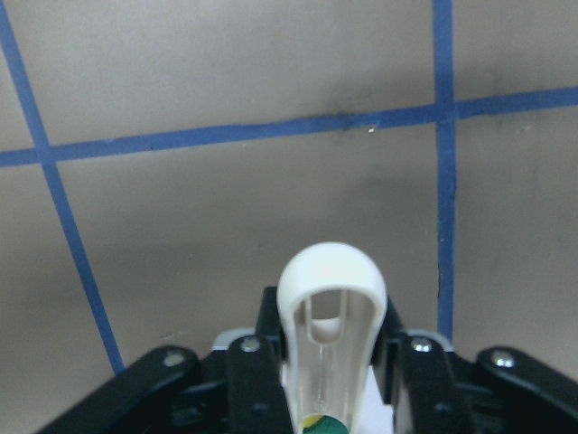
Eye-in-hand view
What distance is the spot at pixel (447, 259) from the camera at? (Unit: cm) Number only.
25.9
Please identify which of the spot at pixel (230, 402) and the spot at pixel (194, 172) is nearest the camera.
spot at pixel (230, 402)
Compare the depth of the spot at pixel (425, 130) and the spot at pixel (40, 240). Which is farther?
spot at pixel (40, 240)
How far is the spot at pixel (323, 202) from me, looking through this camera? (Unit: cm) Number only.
25.4
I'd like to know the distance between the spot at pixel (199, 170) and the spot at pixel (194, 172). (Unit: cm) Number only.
0.3
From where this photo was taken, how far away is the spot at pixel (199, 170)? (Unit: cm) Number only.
25.5
